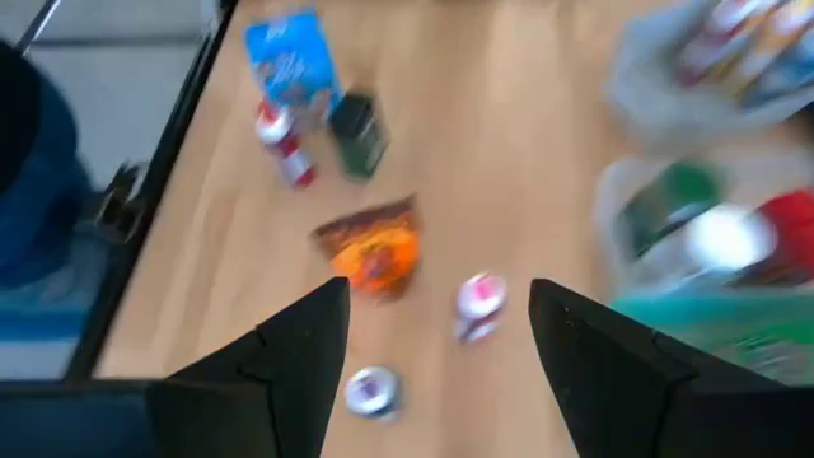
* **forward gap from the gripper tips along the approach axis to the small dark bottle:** 0.31 meters
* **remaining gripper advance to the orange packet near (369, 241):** 0.20 meters
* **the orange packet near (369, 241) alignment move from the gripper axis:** 0.04 meters left and 0.07 meters down
